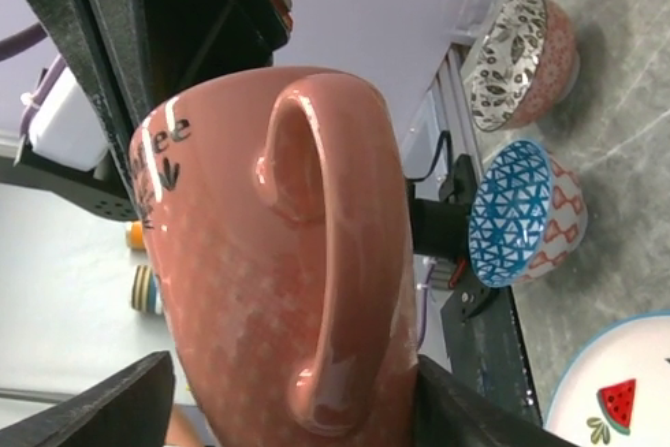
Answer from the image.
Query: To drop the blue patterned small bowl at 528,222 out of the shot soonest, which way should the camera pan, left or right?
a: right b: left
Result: b: left
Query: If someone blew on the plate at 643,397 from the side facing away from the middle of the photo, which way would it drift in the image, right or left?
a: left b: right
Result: a: left
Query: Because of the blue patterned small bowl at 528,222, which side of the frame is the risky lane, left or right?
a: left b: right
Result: b: right
